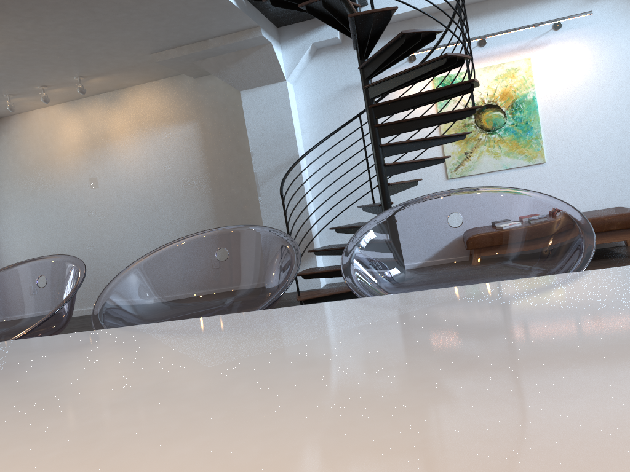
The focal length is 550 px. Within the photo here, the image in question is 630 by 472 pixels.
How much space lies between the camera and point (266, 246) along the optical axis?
1494mm

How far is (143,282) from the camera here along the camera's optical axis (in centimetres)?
149

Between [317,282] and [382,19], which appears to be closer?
[382,19]

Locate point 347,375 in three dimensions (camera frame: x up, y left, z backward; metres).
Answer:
(-0.14, -0.03, -0.56)

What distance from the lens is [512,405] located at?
0.42 meters

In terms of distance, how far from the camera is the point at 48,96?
715 cm

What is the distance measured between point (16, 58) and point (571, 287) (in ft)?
20.2

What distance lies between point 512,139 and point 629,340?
6206 mm

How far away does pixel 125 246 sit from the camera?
7.58 meters

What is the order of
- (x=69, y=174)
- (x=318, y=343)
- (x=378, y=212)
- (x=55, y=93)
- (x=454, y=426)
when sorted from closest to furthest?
1. (x=454, y=426)
2. (x=318, y=343)
3. (x=378, y=212)
4. (x=55, y=93)
5. (x=69, y=174)

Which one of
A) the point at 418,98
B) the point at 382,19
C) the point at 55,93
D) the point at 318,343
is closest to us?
the point at 318,343

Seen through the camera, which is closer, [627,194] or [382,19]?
[382,19]

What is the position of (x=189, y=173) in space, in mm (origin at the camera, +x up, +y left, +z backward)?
(830, 1664, -7253)

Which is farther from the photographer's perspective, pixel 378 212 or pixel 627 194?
pixel 627 194

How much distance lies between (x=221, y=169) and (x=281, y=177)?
0.96 meters

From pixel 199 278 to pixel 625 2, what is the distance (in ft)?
20.6

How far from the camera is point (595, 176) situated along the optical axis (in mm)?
6128

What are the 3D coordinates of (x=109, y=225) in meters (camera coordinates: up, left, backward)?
(0.14, 2.87, -7.61)

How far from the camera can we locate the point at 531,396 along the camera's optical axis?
0.43 meters

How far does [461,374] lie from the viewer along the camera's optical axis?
1.67 ft

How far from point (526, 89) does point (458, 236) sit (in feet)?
18.0

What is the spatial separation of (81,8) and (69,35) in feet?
2.16

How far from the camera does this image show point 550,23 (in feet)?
19.3
